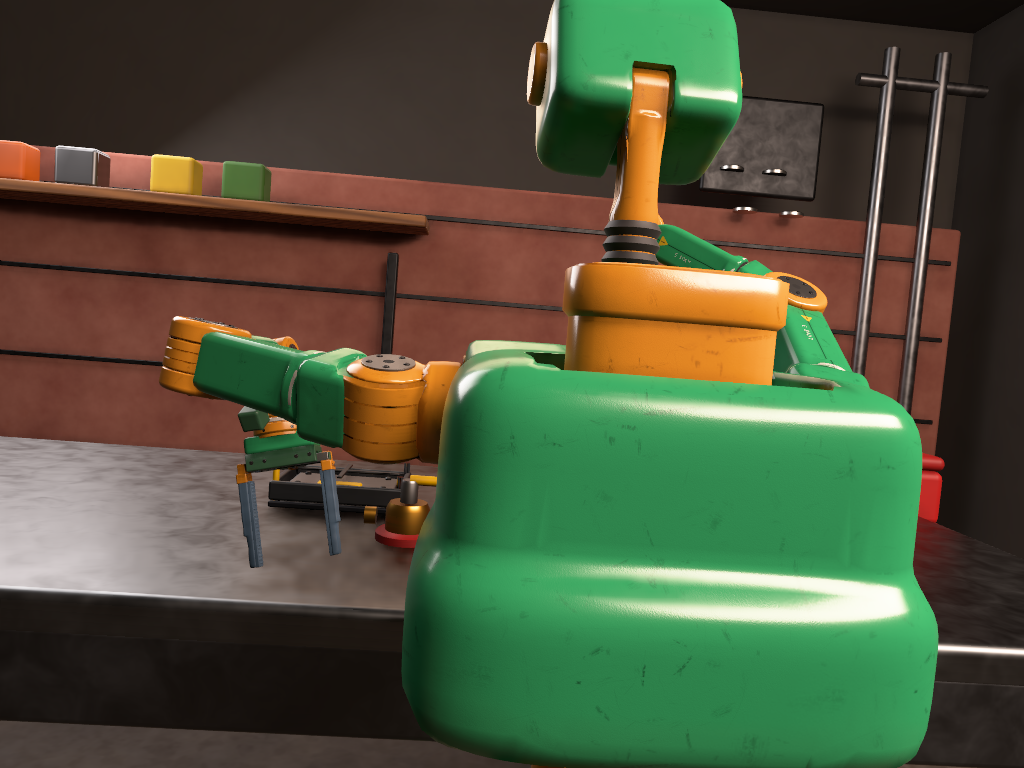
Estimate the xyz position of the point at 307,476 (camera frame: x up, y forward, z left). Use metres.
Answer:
(-0.179, 1.468, 0.396)

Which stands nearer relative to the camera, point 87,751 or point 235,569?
point 235,569

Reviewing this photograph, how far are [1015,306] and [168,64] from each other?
4.26m

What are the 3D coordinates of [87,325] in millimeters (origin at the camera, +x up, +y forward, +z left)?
(267, 3469, 1940)

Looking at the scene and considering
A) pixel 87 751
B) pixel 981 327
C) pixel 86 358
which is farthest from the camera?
pixel 981 327

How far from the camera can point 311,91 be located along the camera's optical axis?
384.7cm

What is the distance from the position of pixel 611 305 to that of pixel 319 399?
27.3 cm

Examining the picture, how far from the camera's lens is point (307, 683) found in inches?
35.51

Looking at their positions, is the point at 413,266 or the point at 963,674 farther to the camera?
the point at 413,266

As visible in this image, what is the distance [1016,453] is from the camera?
3.47m

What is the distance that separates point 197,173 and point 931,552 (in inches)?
122.70

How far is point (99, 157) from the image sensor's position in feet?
10.64

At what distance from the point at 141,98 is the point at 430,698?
4197 mm

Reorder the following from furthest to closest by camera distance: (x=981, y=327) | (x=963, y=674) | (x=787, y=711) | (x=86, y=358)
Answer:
1. (x=981, y=327)
2. (x=86, y=358)
3. (x=963, y=674)
4. (x=787, y=711)

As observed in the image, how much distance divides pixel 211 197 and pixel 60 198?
67.9 centimetres

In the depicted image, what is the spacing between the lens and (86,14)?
12.351 feet

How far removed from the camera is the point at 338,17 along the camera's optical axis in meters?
3.83

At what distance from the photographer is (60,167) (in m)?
3.21

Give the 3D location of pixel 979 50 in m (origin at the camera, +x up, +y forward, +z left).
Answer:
(1.736, 3.949, -2.433)

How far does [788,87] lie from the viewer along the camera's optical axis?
3.98 metres

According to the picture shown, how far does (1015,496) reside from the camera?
3.45 m

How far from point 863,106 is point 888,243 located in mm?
869

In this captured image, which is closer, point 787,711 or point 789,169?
point 787,711
